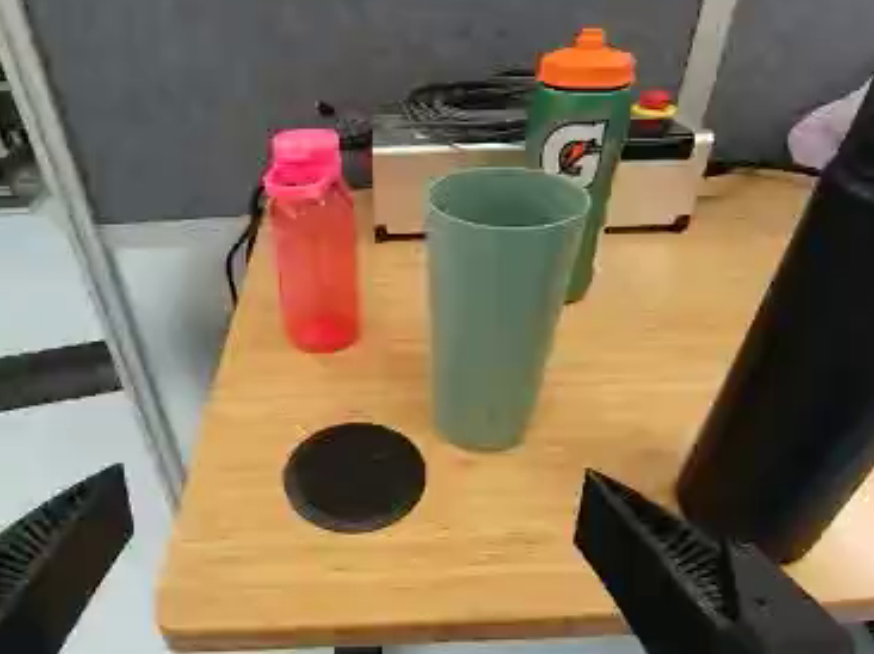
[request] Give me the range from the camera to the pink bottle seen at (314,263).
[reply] 438 mm.
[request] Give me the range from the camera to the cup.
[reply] 315 mm.
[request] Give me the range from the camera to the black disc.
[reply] 368 mm.
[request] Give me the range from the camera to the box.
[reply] 600 mm.
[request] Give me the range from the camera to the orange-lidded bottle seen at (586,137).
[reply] 432 mm.
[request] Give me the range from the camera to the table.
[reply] 320 mm.
